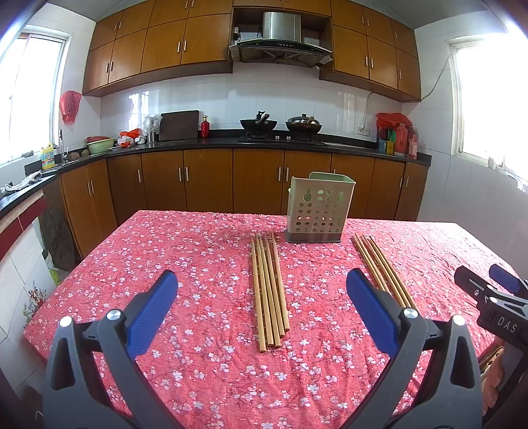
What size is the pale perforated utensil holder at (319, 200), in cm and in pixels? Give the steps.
Real size ≈ 15.7 cm
Edge pixels: (316, 242), (323, 172)
Size in pixels = √((323 - 316)² + (242 - 172)²) = 70 px
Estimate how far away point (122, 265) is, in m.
0.31
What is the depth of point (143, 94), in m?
1.64
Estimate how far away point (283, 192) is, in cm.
158.7
